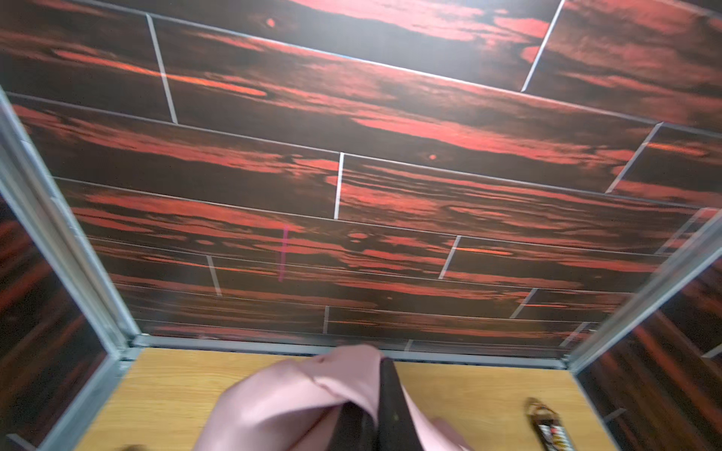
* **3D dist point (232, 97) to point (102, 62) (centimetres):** 15.1
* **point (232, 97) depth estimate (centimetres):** 33.1
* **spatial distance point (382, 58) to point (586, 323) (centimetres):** 78.2
